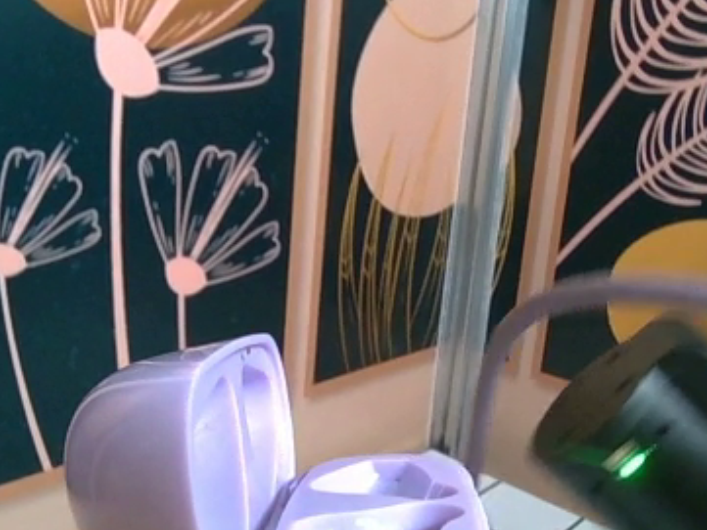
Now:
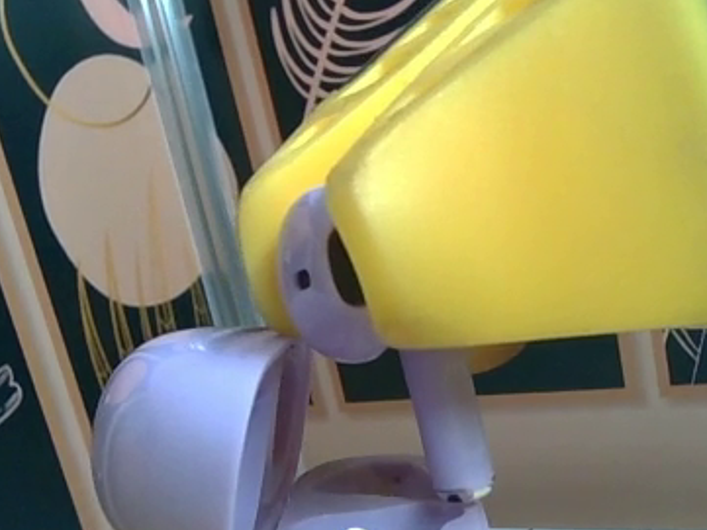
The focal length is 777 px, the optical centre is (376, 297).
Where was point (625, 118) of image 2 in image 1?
out of view
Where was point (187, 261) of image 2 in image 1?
[447, 187]
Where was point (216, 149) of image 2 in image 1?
[512, 93]
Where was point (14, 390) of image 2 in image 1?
[275, 245]
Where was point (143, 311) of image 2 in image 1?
[396, 218]
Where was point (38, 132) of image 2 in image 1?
[371, 25]
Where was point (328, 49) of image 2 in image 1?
[662, 31]
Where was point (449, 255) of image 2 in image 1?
out of view
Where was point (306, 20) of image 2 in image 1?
out of view
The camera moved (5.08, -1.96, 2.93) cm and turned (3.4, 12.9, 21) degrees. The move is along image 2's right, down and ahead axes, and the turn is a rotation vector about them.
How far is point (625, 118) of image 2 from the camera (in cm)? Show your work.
Match in image 1: out of view, so can't triangulate
Depth by eye ~ 5.9 cm
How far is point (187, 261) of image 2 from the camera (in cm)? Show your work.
Match in image 1: (447, 187)
Lens distortion: small
Corrected for the turn = (447, 187) rotated by (-3.4, -12.9, -21) degrees = (239, 246)
Parallax in x = 239 - 187 = 52 px
Pixels from centre = 239 - 376 = -137 px
Depth = (focal length * move right - pixels from centre * move ahead) / parallax = (777 * 5.08 - (-137) * 2.93) / 52 = (3947.16 - (-401.41)) / 52 = 4348.57 / 52 = 83.6 cm
